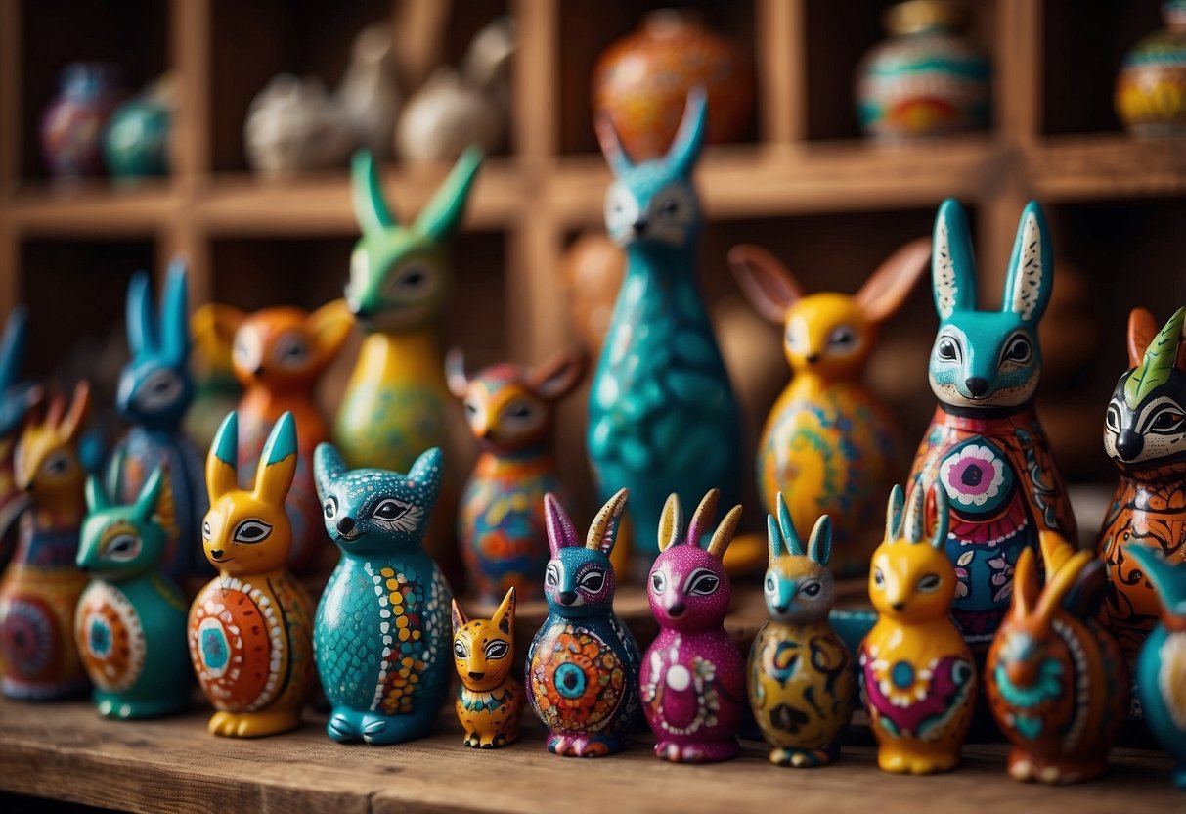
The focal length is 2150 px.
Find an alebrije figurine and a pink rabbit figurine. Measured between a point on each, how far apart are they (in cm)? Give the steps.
Alebrije figurine: at (660, 344), depth ~ 91.1 cm
Pink rabbit figurine: at (692, 641), depth ~ 78.8 cm
Difference in the image plane ~ 11.3 cm
Depth difference = 91.1 - 78.8 = 12.3 cm
Total distance = sqrt(difference in the image plane**2 + depth difference**2) = sqrt(11.3**2 + 12.3**2) = 16.7 cm
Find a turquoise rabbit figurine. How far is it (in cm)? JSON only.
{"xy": [132, 606], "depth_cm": 86.7}
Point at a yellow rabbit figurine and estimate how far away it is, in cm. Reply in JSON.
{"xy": [916, 645], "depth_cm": 76.0}
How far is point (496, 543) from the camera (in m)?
0.894
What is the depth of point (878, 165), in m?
0.962
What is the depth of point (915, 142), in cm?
97.4
